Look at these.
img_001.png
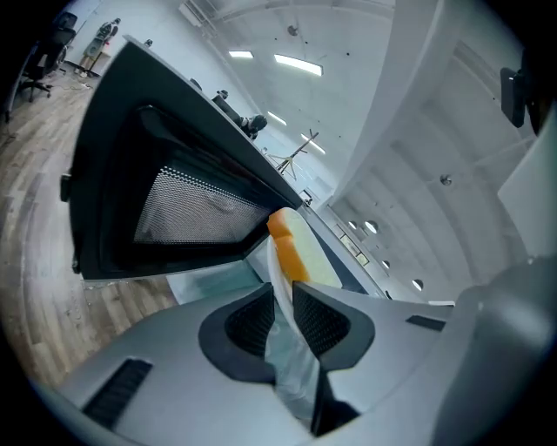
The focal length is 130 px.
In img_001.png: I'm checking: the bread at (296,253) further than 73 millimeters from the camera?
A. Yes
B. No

A.

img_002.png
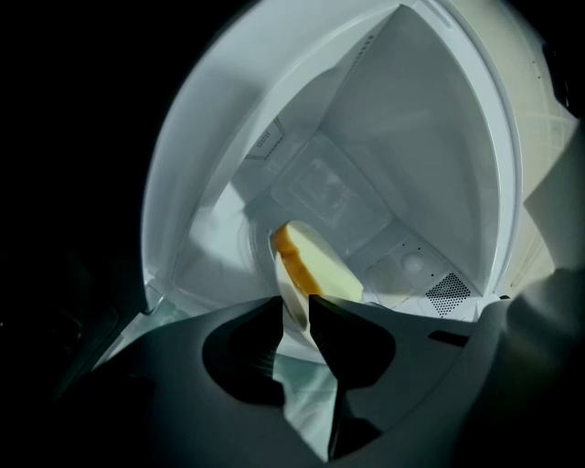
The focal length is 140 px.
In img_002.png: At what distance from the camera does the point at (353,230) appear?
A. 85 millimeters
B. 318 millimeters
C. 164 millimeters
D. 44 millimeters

B.

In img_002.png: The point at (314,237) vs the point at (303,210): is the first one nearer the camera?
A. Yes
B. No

A.

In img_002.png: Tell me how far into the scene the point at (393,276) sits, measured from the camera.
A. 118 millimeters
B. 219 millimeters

B.

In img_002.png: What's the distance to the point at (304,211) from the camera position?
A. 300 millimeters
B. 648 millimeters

A.

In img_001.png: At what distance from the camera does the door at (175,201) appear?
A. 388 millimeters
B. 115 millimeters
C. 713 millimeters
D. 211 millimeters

B.

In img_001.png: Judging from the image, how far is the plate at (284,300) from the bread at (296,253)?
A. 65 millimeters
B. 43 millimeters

B.

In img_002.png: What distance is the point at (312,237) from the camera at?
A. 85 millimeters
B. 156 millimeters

B.

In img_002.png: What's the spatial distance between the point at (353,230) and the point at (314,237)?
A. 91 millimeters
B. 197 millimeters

B.

